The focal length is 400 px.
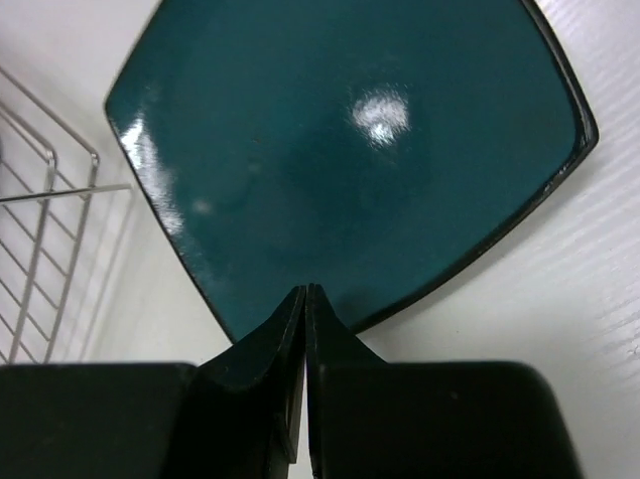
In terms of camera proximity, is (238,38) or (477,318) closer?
(477,318)

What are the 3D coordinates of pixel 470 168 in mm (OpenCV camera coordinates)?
(50, -24, 132)

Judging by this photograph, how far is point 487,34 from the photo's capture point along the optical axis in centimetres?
12.5

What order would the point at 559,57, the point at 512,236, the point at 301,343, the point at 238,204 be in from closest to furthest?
1. the point at 301,343
2. the point at 559,57
3. the point at 512,236
4. the point at 238,204

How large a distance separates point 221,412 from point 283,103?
0.486 ft

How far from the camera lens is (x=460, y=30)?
0.13 m

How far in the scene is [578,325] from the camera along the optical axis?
134mm

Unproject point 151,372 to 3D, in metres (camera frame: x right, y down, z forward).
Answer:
(-0.014, 0.011, 0.034)

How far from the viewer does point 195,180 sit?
0.644 ft

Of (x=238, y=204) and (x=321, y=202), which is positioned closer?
(x=321, y=202)

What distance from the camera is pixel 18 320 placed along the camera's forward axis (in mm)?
335

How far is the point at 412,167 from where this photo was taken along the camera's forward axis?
143 mm

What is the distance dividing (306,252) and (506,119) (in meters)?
0.09

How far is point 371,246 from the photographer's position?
154mm

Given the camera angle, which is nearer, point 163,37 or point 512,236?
point 512,236

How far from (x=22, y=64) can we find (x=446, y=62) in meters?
0.32

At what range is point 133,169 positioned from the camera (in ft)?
0.70

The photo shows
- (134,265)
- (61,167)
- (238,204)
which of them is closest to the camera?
(238,204)

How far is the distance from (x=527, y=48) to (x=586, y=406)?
120 millimetres

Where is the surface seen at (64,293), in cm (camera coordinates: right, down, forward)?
(-19.1, 4.0, 29.5)

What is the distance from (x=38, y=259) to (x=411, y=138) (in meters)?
0.31

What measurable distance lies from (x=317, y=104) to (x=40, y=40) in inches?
9.65

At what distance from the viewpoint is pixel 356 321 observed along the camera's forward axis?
16.1 cm
